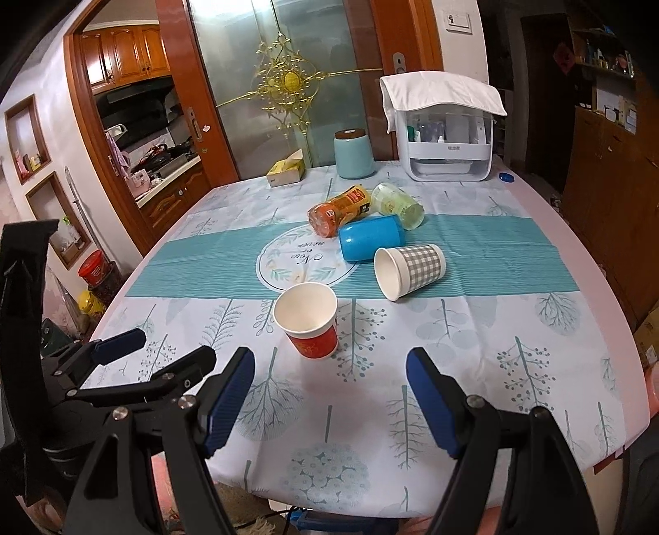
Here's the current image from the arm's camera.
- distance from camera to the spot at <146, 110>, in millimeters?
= 1379
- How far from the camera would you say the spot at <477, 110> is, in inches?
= 16.8
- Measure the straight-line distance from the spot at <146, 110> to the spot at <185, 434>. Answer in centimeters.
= 261.1
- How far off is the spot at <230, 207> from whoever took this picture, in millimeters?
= 695
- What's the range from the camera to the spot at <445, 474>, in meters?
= 0.174
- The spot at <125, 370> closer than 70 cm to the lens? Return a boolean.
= true
